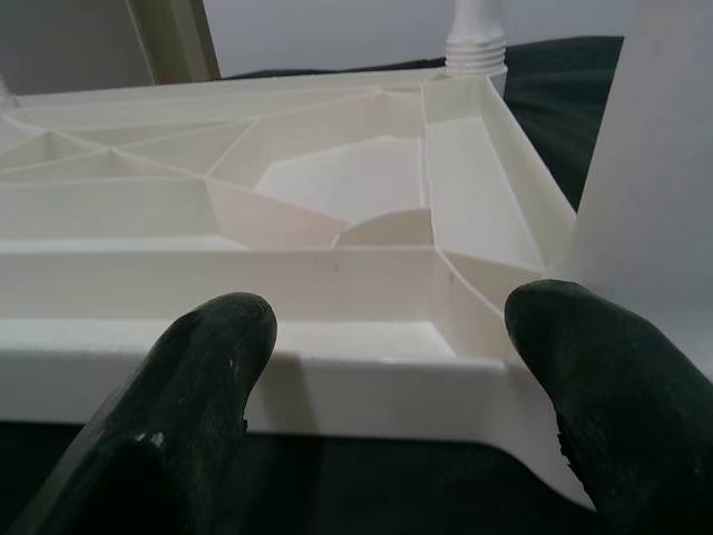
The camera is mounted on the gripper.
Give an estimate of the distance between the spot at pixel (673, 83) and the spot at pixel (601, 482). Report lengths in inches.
Around 2.5 inches.

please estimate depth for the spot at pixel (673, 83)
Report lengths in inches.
It's roughly 2.9 inches from the lens.

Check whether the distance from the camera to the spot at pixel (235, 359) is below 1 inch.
no

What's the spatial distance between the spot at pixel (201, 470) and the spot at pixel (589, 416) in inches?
They're about 2.3 inches apart.

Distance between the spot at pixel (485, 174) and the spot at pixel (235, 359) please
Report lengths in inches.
That's roughly 7.5 inches.

